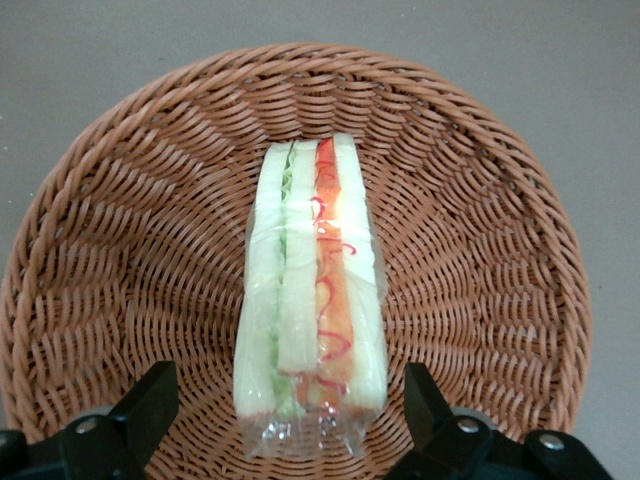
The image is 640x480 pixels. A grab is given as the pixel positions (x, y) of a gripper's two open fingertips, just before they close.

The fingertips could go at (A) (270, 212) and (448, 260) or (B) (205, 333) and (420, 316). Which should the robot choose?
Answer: B

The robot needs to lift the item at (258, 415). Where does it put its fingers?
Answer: [[199, 333], [424, 306]]

